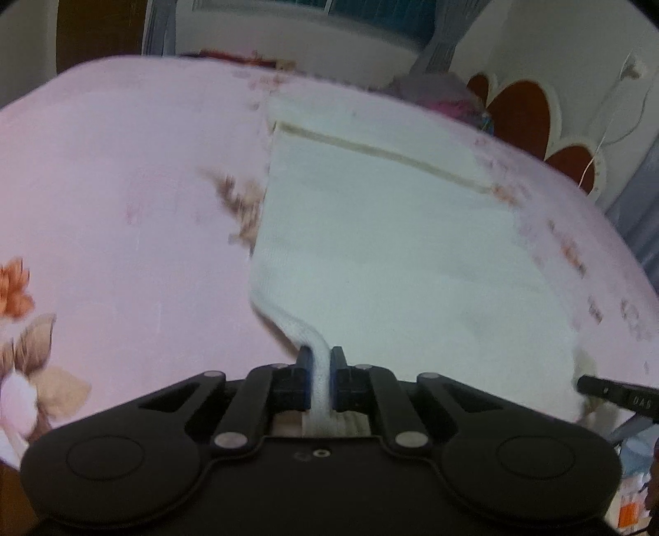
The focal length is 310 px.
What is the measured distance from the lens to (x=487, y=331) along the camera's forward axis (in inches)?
9.38

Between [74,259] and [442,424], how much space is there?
242 millimetres

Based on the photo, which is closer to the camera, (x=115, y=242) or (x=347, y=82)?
(x=115, y=242)

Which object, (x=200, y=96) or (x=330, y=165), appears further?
(x=200, y=96)

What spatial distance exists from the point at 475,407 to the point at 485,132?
1.870 metres

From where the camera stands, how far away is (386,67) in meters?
1.750

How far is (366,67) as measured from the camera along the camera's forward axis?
174.8cm

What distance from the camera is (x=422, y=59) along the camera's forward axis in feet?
5.446

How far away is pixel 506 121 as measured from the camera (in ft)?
4.604

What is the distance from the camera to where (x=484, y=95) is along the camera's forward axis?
1.584 metres

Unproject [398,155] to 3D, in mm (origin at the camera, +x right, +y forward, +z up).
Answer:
(114, 429, 188)

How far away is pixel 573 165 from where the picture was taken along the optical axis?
38.68 inches

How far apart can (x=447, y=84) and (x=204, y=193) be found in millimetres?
1864

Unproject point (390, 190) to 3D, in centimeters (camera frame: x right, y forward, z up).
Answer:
(7.9, 34.7, 10.5)

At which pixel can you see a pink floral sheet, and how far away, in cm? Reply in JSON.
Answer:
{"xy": [123, 185], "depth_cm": 23.2}

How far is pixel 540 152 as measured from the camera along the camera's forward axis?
1188 mm

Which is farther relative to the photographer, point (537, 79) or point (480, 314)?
point (537, 79)

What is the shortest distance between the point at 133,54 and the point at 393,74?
6.033 ft
